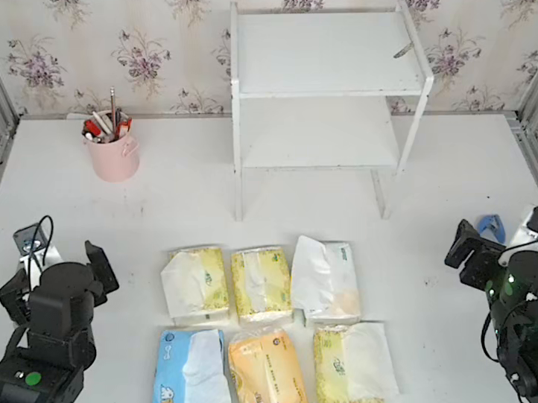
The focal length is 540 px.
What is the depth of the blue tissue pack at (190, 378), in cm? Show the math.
True size ≈ 11.4 cm
Endpoints: (152, 378), (228, 378)
Size in the image = 228 − 152 = 76 px
Distance = focal length × true size / size in the image = 540 × 11.4 / 76 = 81.0 cm
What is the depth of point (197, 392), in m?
0.79
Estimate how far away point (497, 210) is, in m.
1.06
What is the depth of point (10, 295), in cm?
70.0
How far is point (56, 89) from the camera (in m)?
1.20
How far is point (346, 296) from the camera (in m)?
0.90
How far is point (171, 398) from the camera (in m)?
0.79
